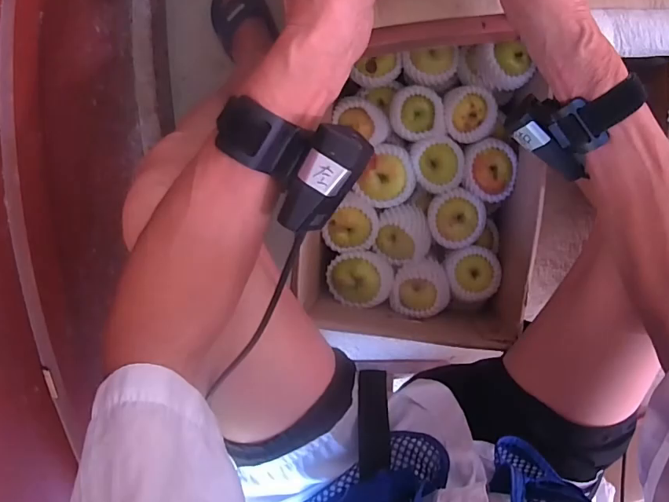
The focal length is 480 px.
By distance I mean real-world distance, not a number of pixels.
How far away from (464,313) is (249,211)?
459mm

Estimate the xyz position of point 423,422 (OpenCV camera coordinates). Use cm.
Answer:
(8.6, 17.5, 46.3)

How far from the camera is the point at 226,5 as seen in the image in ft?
2.384

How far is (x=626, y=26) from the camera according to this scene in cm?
31.1

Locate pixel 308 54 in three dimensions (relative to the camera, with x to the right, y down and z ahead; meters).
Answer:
(-0.016, -0.113, 0.263)

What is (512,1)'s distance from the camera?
10.12 inches

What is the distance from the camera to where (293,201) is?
29.1 cm

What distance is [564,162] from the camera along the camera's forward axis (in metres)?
0.325

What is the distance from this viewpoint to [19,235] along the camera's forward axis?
42.9cm

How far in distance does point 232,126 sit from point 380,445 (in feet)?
1.040

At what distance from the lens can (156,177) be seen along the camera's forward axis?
358 mm

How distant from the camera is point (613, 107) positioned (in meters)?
0.253

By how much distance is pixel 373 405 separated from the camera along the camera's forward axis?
0.482 metres

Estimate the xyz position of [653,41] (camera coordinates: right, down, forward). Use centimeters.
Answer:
(26.5, -17.4, 31.2)

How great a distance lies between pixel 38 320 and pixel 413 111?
51.3 cm
